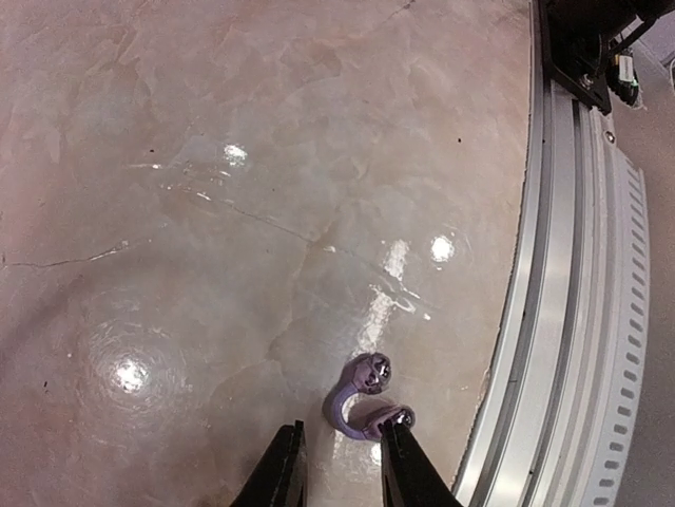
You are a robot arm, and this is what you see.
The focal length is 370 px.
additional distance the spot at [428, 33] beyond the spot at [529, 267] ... 1.1 inches.
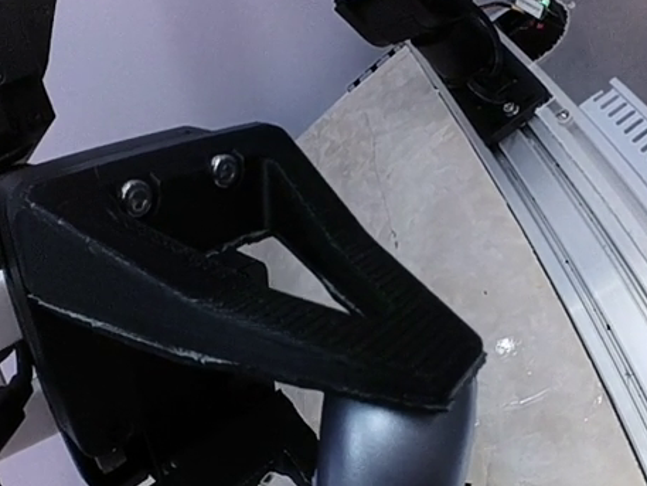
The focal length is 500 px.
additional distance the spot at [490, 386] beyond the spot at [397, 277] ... 8.4 inches.
